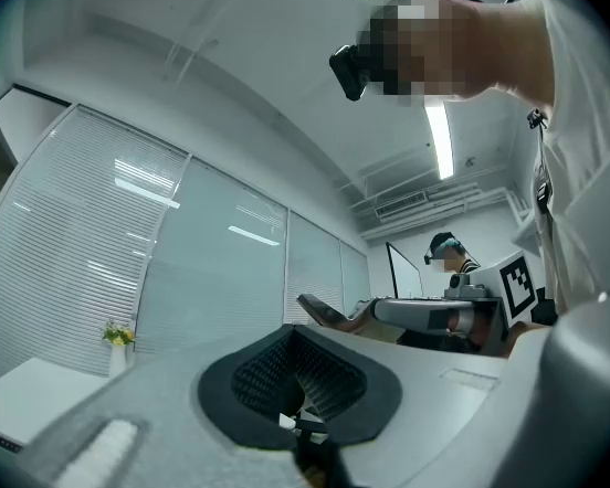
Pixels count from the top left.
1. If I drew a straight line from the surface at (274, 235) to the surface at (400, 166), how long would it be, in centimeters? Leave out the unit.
237.2
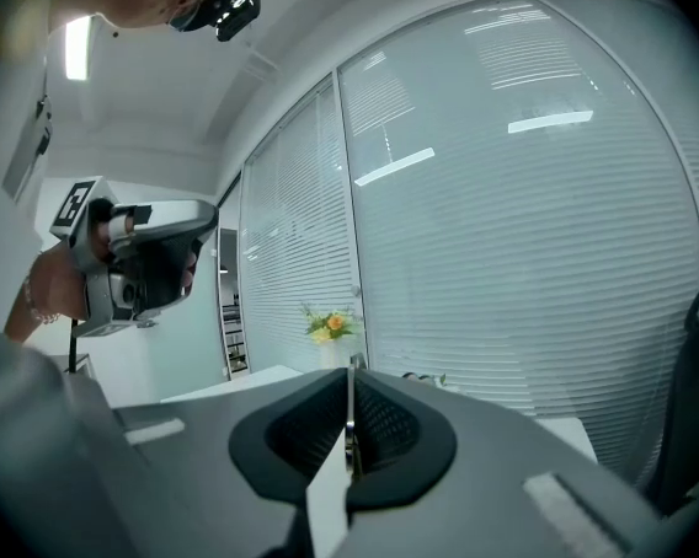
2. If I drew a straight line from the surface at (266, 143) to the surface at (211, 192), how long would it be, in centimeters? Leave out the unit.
126.3
